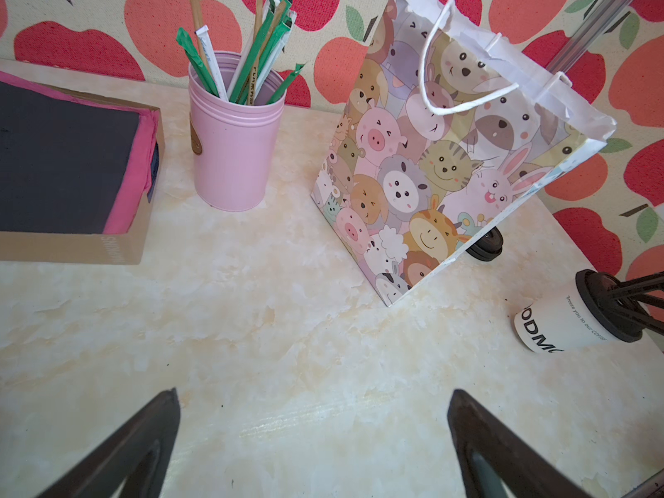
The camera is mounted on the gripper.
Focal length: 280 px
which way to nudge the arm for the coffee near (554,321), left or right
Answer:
right
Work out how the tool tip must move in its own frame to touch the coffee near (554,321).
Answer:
33.5 cm right, 17.2 cm down and 23.0 cm forward
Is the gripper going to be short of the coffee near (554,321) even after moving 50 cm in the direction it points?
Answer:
no
